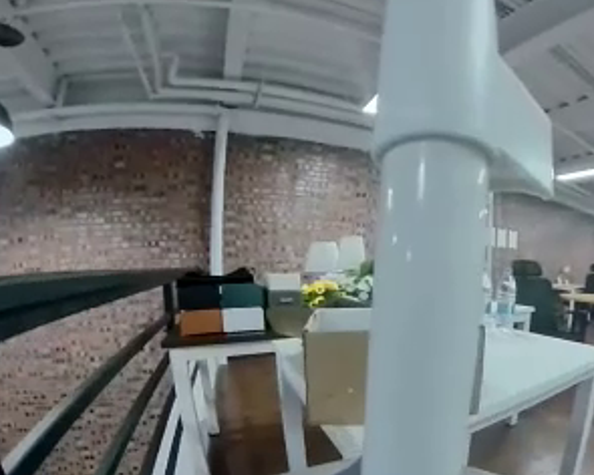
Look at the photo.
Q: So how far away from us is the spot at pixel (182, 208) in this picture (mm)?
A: About 2966 mm.
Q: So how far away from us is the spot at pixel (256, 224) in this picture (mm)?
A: About 3084 mm.
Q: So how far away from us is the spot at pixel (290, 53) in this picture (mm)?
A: About 2686 mm.
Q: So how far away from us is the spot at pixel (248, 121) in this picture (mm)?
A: About 3174 mm.
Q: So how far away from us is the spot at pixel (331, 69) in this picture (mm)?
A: About 2869 mm.
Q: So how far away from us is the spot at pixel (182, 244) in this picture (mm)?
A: About 2916 mm.
